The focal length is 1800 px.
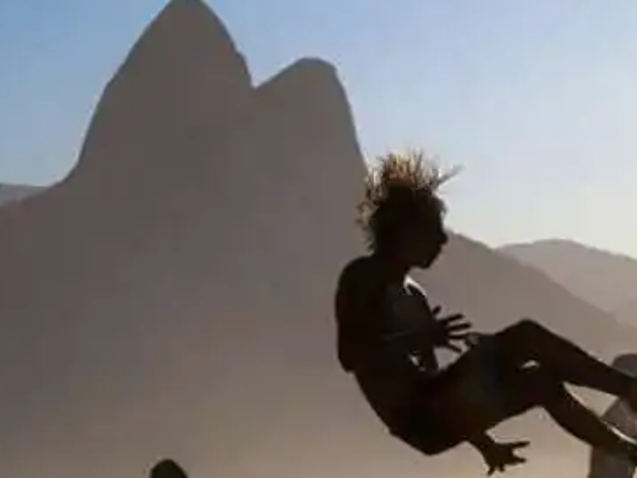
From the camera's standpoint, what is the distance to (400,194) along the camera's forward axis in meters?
7.25

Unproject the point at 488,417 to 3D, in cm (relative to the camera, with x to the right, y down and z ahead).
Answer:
(64, 67, 670)

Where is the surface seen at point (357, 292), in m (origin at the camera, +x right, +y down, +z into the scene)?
(0.15, 0.21, 6.94)

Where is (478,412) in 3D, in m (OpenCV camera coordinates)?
(0.60, 0.64, 6.68)

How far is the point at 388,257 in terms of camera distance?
7.07 meters

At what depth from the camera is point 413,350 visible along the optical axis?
22.3ft

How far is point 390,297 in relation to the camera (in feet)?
22.8

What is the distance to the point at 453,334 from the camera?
6.94 metres

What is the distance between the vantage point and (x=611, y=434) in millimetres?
6778

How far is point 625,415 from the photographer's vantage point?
14638 mm

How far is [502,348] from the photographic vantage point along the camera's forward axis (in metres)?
6.63

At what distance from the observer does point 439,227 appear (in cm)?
719

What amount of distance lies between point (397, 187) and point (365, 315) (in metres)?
0.66
